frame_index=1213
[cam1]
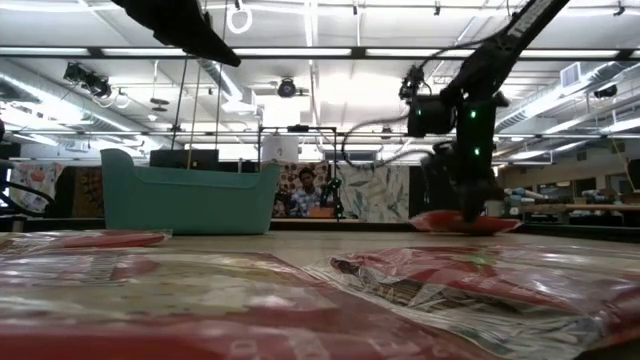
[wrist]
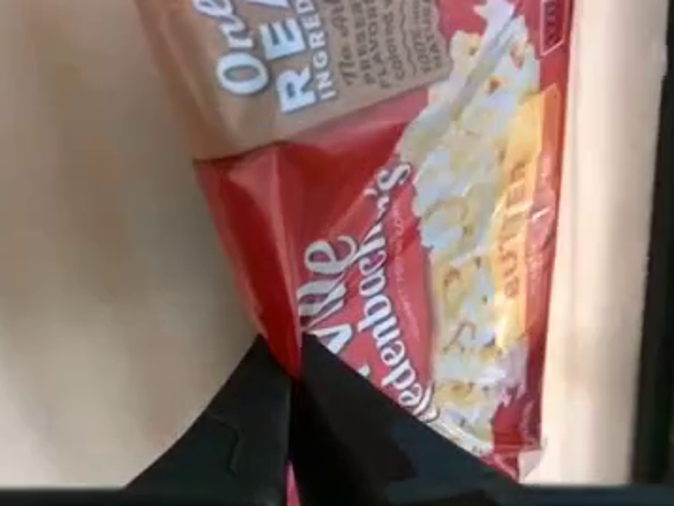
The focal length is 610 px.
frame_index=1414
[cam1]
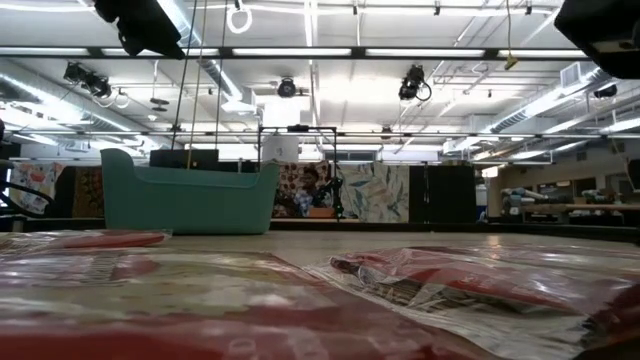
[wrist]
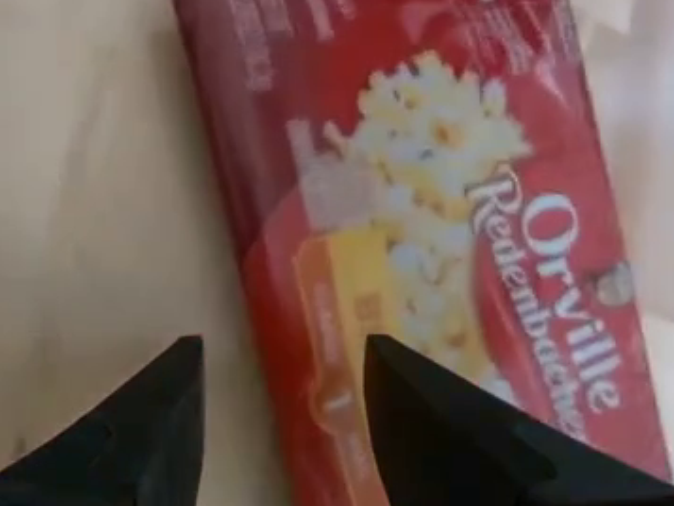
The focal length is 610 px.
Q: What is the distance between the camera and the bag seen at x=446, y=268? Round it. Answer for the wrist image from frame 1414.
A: 13cm
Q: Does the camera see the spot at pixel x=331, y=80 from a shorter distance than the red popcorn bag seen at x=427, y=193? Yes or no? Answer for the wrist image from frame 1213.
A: Yes
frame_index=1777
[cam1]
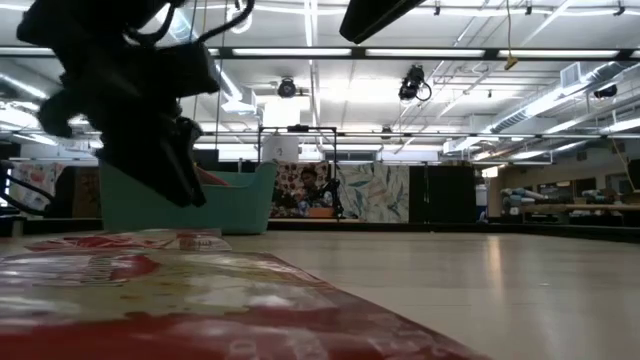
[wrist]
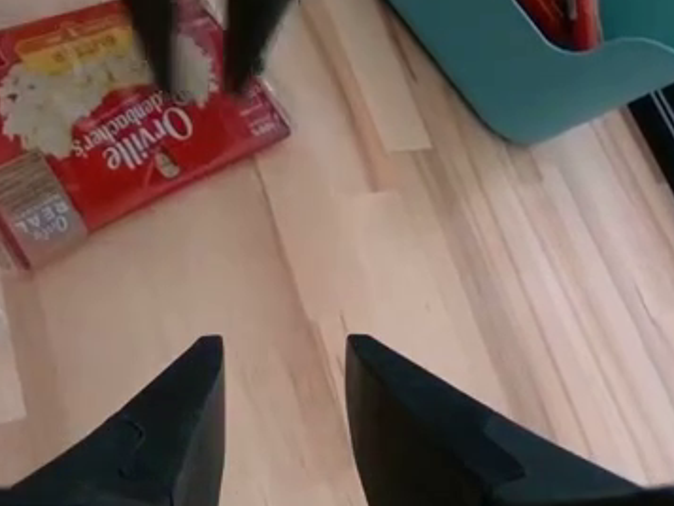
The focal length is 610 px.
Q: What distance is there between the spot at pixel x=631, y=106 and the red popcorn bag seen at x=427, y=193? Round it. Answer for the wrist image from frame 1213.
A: 10cm
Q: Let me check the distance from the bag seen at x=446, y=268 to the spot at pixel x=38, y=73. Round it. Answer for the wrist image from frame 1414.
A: 9cm
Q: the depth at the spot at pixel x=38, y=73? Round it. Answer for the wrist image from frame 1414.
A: 10cm
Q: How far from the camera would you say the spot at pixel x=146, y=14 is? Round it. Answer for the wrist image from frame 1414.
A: 11cm
